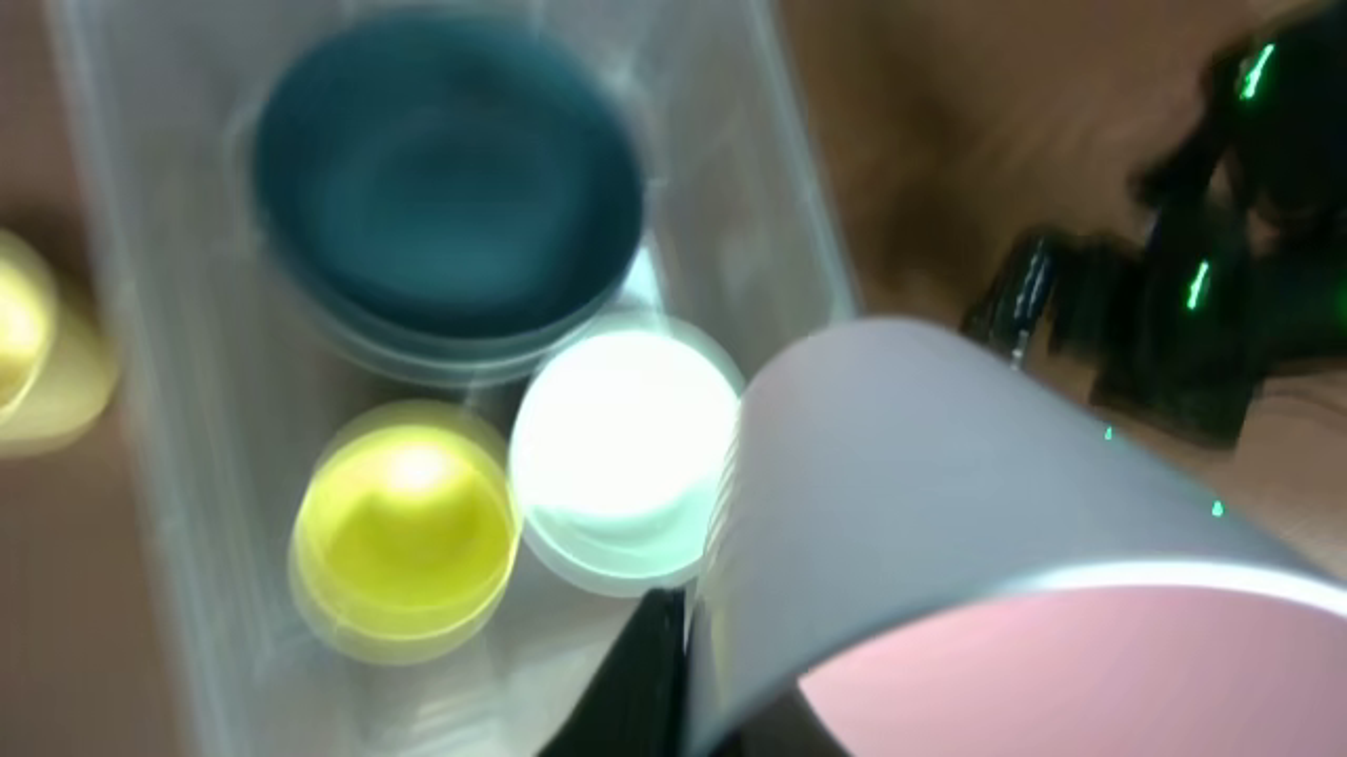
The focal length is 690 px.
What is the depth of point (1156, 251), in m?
0.306
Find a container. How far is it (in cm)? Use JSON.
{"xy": [245, 390], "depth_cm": 34.8}
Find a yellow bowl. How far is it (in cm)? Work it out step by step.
Pixel: (405, 543)
Edge pixels: (303, 498), (511, 568)
Span in pixels = √((511 - 303)² + (568 - 498)²) = 219 px
Actual span ≈ 7.8 cm
Distance from the camera = focal length × actual span / span in pixels = 690 × 7.8 / 219 = 24.6 cm
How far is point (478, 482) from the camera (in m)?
0.277
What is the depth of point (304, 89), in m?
0.294
